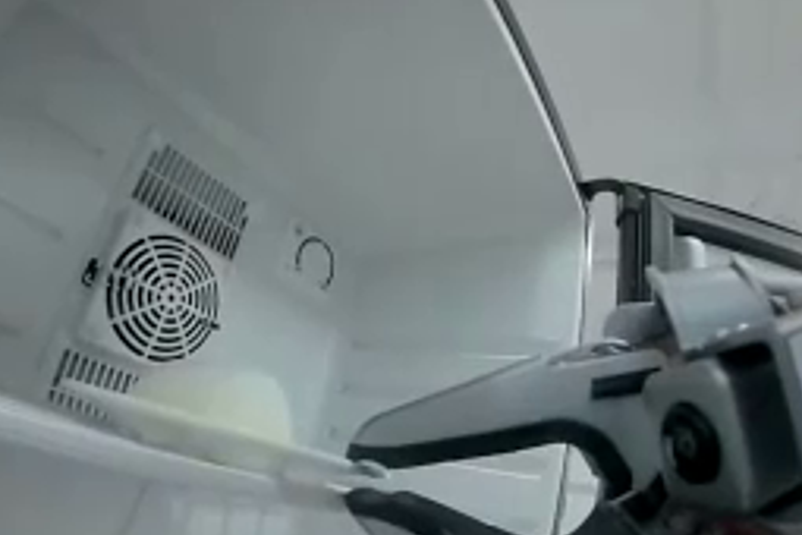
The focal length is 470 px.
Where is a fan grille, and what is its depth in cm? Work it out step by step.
Pixel: (161, 297)
Edges: (161, 234), (161, 360)
Apparent size = 360 - 234 = 126 px
Real size: about 8.1 cm
Depth = focal length * real size / apparent size = 470 * 8.1 / 126 = 30.2 cm
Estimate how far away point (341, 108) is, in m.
0.287
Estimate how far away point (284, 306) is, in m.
0.379
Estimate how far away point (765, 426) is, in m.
0.069
